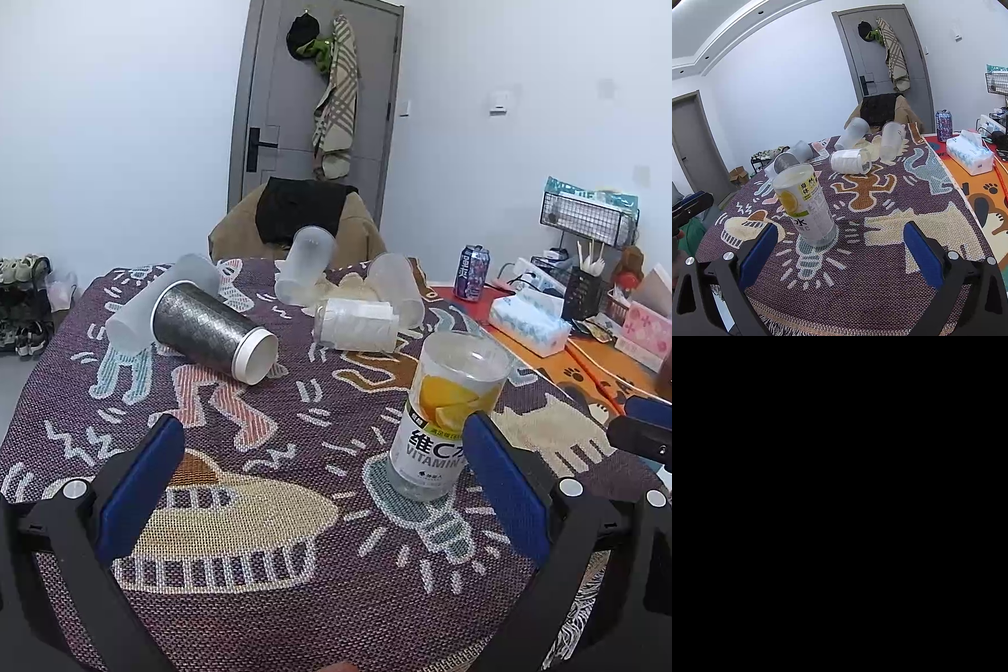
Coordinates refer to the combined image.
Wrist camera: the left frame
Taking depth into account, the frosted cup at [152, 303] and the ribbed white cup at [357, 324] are 25.6 centimetres apart.
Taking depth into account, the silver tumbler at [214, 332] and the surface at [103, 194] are 162.6 centimetres apart.
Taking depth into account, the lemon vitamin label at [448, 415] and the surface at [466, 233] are 133.0 centimetres apart.
